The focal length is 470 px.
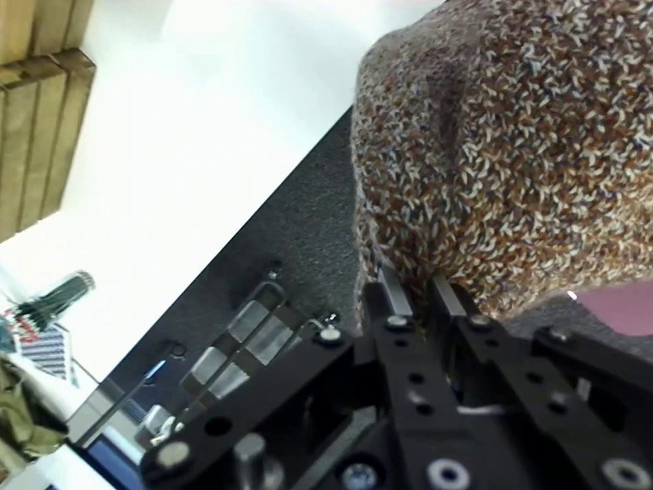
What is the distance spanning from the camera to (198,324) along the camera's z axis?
236.4 cm

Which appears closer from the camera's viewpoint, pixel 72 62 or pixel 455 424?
pixel 455 424

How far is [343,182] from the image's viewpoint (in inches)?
60.55

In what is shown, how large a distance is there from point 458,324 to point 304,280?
1.753 meters

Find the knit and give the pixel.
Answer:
(546, 156)

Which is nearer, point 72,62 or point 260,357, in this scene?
point 72,62

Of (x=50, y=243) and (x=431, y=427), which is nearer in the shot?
(x=431, y=427)

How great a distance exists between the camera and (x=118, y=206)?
3.048 ft

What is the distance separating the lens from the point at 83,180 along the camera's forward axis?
93.4cm

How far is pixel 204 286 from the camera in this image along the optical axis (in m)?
2.163

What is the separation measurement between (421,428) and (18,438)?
1836 millimetres

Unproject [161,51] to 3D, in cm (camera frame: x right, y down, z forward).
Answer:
(-24.3, -28.6, 68.4)

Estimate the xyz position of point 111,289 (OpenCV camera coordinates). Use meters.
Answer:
(-0.519, 0.108, 1.120)

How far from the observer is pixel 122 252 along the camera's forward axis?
3.323 feet

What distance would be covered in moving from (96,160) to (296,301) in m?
1.195

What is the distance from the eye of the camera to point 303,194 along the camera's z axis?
1635mm

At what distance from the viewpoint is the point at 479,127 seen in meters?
0.153

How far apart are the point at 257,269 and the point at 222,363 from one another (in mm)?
531
